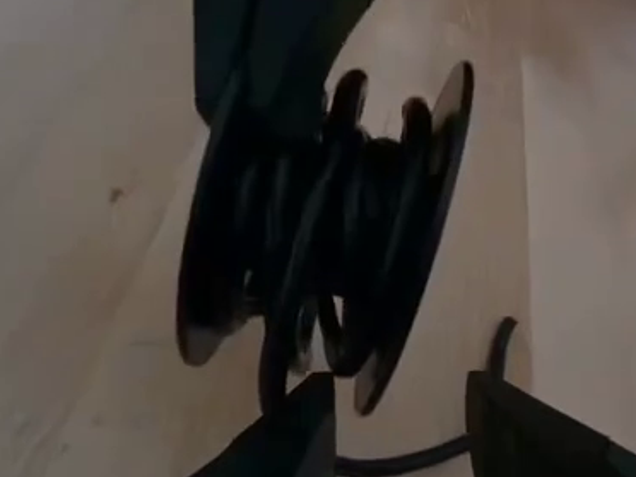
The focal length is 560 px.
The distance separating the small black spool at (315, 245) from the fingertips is 4cm.
